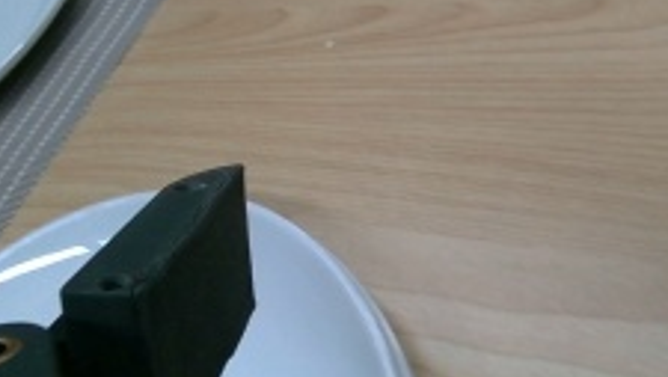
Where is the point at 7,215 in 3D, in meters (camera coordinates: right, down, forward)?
(-0.134, 0.011, 0.287)

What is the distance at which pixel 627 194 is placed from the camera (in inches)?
6.66

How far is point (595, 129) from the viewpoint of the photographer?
7.27 inches

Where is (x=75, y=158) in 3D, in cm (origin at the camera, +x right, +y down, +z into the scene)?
(-10.8, -1.3, 28.8)

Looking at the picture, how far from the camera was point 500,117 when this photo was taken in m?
0.202

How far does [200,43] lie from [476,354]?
196 mm

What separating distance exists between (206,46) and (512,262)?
17.9cm

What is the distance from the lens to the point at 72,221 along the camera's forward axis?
8.59 inches

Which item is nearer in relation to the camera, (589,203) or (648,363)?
(648,363)

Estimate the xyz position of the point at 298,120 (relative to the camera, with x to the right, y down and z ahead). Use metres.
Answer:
(-0.012, -0.025, 0.242)

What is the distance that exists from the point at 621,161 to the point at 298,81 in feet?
0.421

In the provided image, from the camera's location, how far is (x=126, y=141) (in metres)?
0.279

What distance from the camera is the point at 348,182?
0.215 m

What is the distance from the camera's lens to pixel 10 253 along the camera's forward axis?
8.79 inches

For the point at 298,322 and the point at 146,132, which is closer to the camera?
the point at 298,322

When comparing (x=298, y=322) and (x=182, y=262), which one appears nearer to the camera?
(x=182, y=262)

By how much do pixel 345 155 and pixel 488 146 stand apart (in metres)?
0.050

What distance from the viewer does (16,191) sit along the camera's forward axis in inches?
11.53

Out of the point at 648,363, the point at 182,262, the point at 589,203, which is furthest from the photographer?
the point at 589,203

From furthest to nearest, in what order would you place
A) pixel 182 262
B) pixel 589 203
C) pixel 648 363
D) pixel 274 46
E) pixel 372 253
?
1. pixel 274 46
2. pixel 372 253
3. pixel 589 203
4. pixel 648 363
5. pixel 182 262

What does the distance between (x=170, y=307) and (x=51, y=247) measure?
160 mm

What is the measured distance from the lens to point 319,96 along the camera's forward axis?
24.4cm

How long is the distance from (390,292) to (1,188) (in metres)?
0.197
